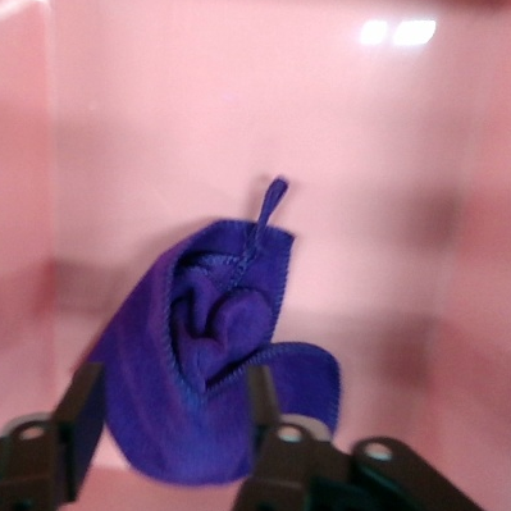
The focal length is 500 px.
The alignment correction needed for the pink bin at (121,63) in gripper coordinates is 3.3 cm left and 12.3 cm up.
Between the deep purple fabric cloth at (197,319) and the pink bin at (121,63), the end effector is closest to the deep purple fabric cloth.
